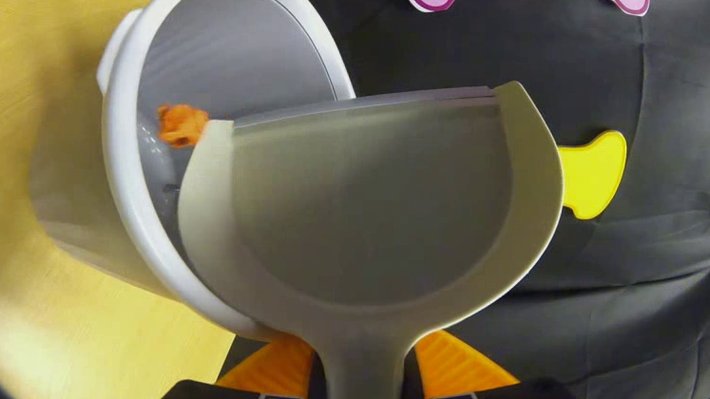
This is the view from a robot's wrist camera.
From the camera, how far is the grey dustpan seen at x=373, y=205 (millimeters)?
166 mm
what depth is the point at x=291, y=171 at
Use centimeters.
18 cm
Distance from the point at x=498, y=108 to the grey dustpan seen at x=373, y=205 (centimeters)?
10 cm
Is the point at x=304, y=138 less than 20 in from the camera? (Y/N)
Y
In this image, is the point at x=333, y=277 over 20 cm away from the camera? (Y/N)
N
